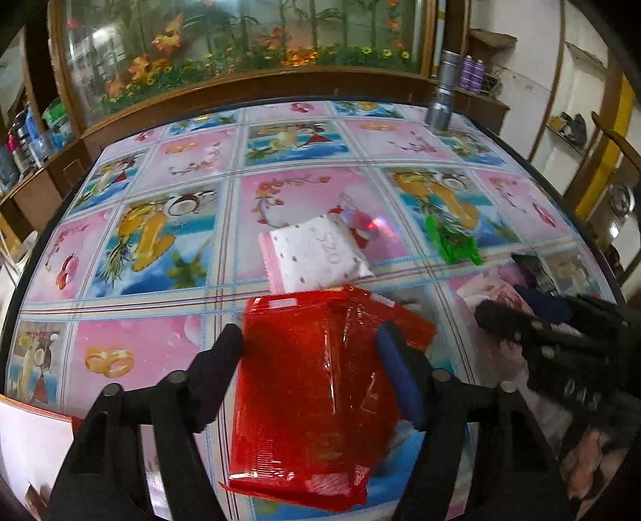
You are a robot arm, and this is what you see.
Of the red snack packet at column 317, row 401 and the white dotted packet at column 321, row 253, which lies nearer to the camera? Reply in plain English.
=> Of the two, the red snack packet at column 317, row 401 and the white dotted packet at column 321, row 253, the one nearest the camera is the red snack packet.
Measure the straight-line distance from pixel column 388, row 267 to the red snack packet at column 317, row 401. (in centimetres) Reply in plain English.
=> Pixel column 388, row 267 and the red snack packet at column 317, row 401 sit about 10.7cm from each other.
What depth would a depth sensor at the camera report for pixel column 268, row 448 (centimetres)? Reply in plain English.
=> Relative to the camera, pixel column 268, row 448 sits at a depth of 7.8cm.
